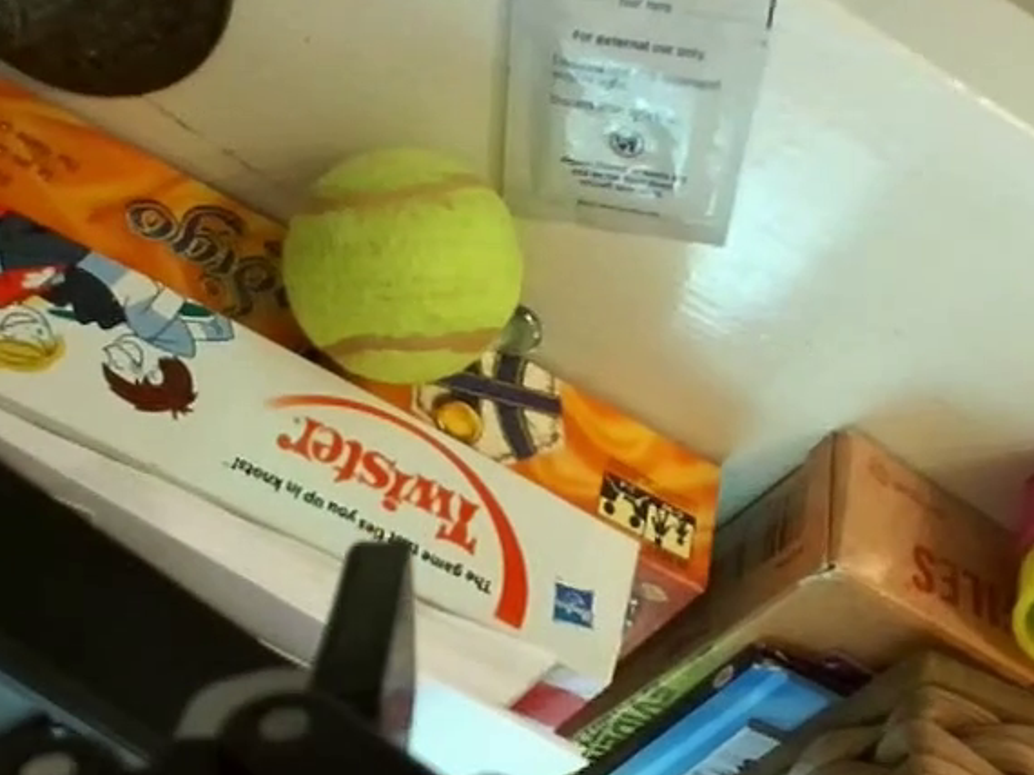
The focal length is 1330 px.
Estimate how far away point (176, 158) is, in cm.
38.4
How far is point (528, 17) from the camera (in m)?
0.328
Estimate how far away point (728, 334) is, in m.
0.389
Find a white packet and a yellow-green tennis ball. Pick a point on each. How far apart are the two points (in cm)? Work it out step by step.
White packet: pixel (635, 33), depth ≈ 32.5 cm
Yellow-green tennis ball: pixel (401, 242), depth ≈ 32.5 cm
Gap across the image ≈ 7.7 cm
Depth gap = 32.5 - 32.5 = 0.0 cm
Straight-line distance = √(gap across the image² + depth gap²) = √(7.7² + 0.0²) = 7.7 cm
